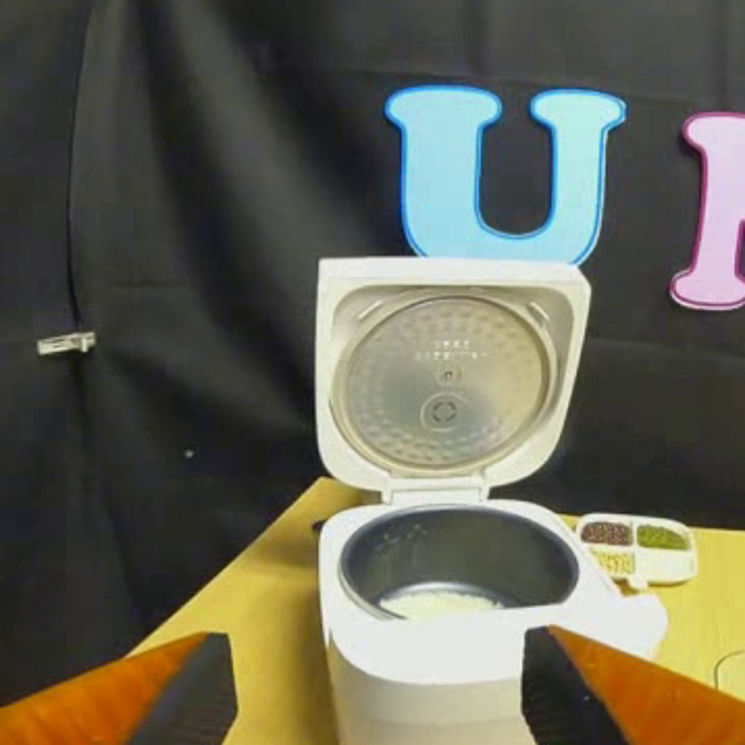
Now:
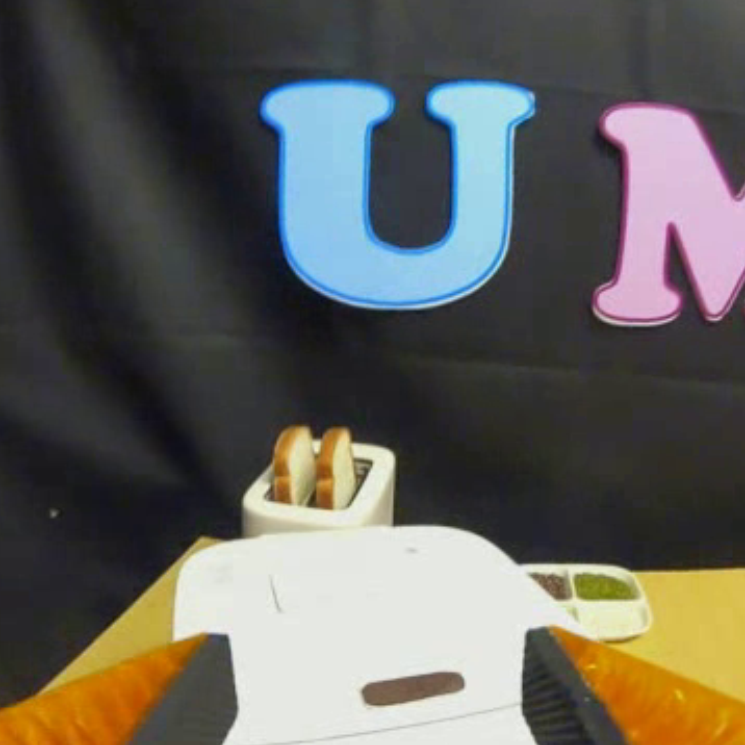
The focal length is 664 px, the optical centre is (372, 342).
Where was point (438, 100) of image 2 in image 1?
[540, 106]
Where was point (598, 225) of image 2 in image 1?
[678, 220]
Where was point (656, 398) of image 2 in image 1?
[723, 374]
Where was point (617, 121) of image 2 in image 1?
[698, 128]
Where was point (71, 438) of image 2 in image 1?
[213, 389]
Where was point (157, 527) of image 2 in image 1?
[281, 467]
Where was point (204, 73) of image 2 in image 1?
[333, 74]
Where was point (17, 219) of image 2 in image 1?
[167, 199]
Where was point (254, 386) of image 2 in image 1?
hidden
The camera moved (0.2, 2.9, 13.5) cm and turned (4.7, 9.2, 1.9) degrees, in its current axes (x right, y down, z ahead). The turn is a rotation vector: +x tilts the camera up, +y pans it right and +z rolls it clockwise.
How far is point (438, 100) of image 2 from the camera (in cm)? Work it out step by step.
Same point in image 1: (540, 106)
Lens distortion: too large to triangulate
Depth ≈ 75.1 cm
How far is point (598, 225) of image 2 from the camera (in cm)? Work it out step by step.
Same point in image 1: (678, 220)
Lens distortion: too large to triangulate
Depth ≈ 75.8 cm
